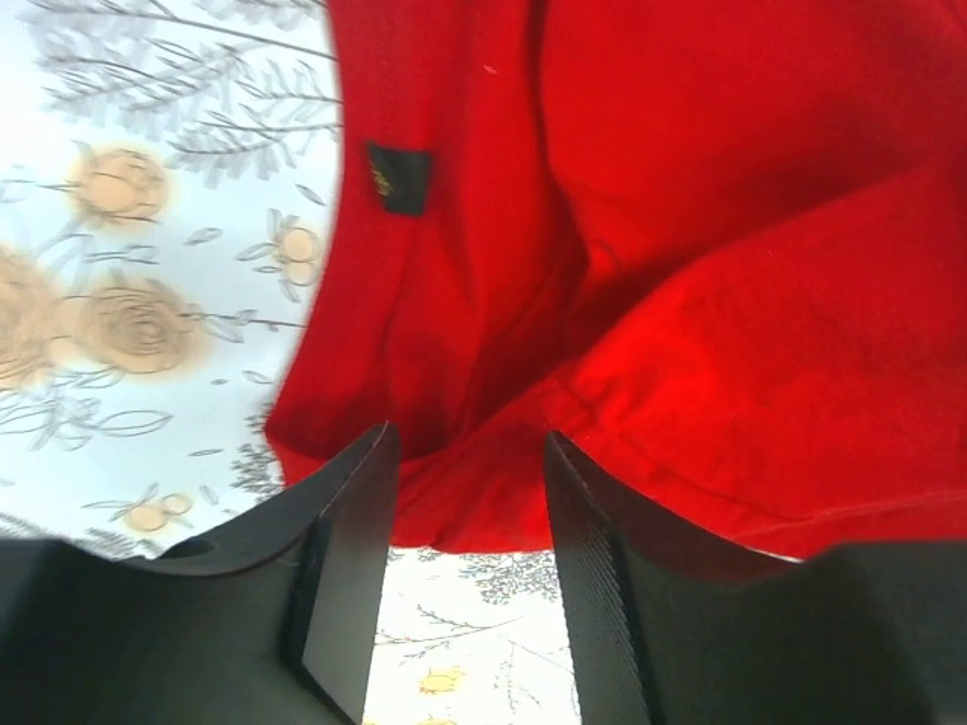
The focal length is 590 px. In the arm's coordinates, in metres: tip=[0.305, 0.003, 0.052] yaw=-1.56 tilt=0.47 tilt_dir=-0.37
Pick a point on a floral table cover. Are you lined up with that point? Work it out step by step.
Floral table cover: pixel (173, 144)
Going straight down, the gripper lands at: (454, 401)
Gap right in the image ~ -0.066 m
Gap up in the image ~ 0.068 m
Image right, in the arm's axes = (cos(yaw), sin(yaw)) = (cos(-1.56), sin(-1.56)) = (0.011, -1.000)
Image up, in the arm's axes = (-sin(yaw), cos(yaw)) = (1.000, 0.011)
Move = gap right * image right + gap up * image up = -0.066 * (0.011, -1.000) + 0.068 * (1.000, 0.011) = (0.067, 0.067) m
Target = tip + move = (0.305, 0.003) + (0.067, 0.067) = (0.372, 0.070) m
Length of the move = sqrt(0.067**2 + 0.067**2) = 0.095 m
Lined up (within 0.02 m)? 0.095 >= 0.02, so no
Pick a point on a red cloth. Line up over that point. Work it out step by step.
Red cloth: pixel (683, 256)
Going straight down, the gripper lands at: (454, 401)
Gap right in the image ~ 0.063 m
Gap up in the image ~ 0.038 m
Image right, in the arm's axes = (cos(yaw), sin(yaw)) = (cos(-1.56), sin(-1.56)) = (0.011, -1.000)
Image up, in the arm's axes = (-sin(yaw), cos(yaw)) = (1.000, 0.011)
Move = gap right * image right + gap up * image up = 0.063 * (0.011, -1.000) + 0.038 * (1.000, 0.011) = (0.039, -0.063) m
Target = tip + move = (0.305, 0.003) + (0.039, -0.063) = (0.344, -0.060) m
Length of the move = sqrt(0.039**2 + (-0.063)**2) = 0.074 m
Lined up already (within 0.02 m)? 0.074 >= 0.02, so no
